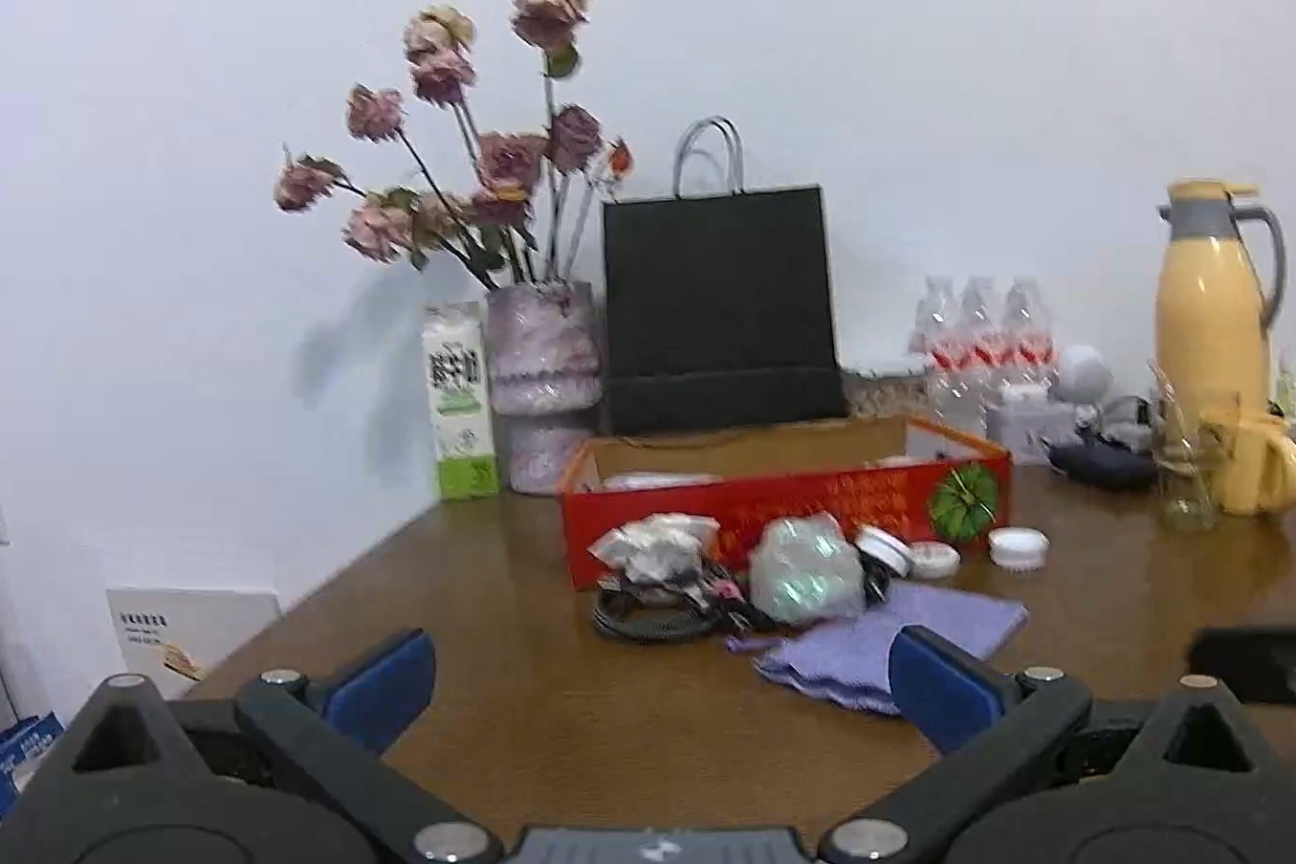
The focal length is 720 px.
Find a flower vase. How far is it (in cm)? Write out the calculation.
Location: (538, 327)
Edges: (491, 392), (600, 384)
Size in pixels = sqrt((600 - 491)^2 + (392 - 384)^2) = 109 px
Real size ≈ 12.6 cm
Depth = focal length * real size / size in pixels = 720 * 12.6 / 109 = 83.2 cm
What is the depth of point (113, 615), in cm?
101.1
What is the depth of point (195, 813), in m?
0.053
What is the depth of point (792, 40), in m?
0.806
